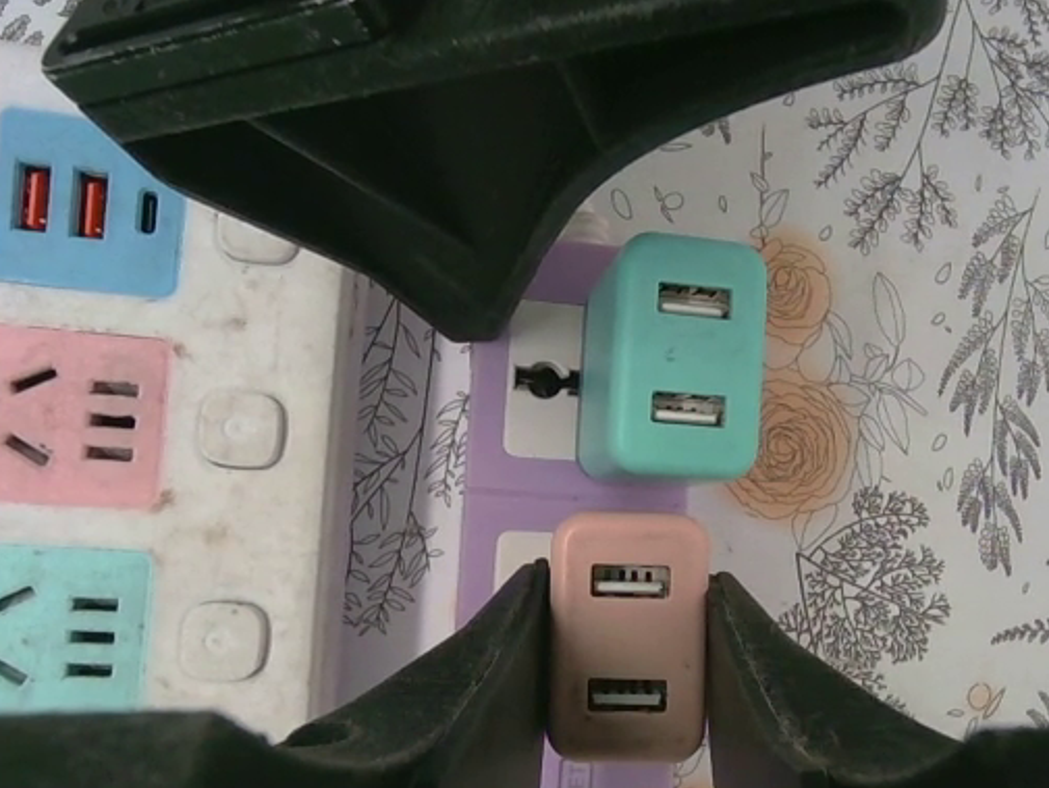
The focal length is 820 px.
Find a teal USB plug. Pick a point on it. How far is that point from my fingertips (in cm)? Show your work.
Where the fingertips would meet: at (628, 588), depth ≈ 14.9 cm
Teal USB plug: at (678, 310), depth ≈ 13.4 cm
Forward = object depth − fingertip depth = 13.4 − 14.9 = -1.5 cm
Right of the fingertips ≈ 0.8 cm
Down from the fingertips ≈ -4.7 cm
Straight-line distance = √(forward² + right² + down²) = √((-1.5)² + 0.8² + (-4.7)²) = 5.0 cm
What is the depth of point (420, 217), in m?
0.123
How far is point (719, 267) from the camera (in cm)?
13.6
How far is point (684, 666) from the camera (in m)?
0.131
